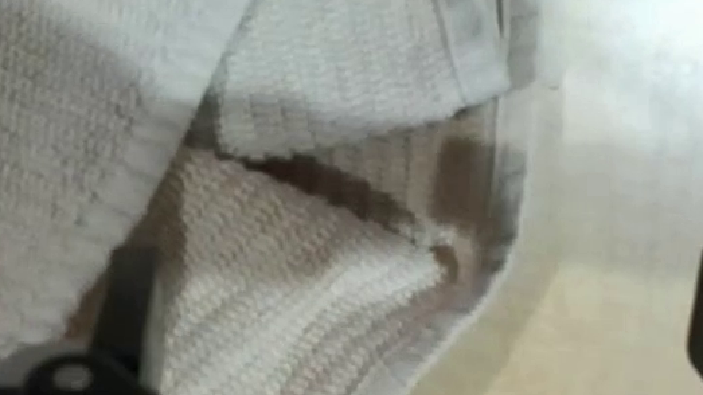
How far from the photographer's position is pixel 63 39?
0.215 metres

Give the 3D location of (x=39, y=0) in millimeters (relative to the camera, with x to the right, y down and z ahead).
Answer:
(-69, -44, 212)

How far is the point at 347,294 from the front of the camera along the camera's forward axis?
0.764 ft

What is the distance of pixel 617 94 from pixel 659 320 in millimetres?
60

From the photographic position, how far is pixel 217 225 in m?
0.228

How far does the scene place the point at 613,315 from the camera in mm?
259

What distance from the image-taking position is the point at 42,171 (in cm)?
21.7

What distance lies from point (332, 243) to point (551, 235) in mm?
57

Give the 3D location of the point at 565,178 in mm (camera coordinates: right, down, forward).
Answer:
(52, -5, 248)

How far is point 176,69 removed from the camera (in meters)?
0.221

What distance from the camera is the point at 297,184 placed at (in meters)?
0.236

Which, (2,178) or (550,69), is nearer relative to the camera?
(2,178)

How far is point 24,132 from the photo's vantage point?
0.707ft

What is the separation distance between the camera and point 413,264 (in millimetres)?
240

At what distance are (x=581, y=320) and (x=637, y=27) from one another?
0.244ft

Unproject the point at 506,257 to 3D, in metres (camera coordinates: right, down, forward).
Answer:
(0.036, 0.014, 0.241)

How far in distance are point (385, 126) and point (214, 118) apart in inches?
1.57

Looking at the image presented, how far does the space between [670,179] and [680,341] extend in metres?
0.044

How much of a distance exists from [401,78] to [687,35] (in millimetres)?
69
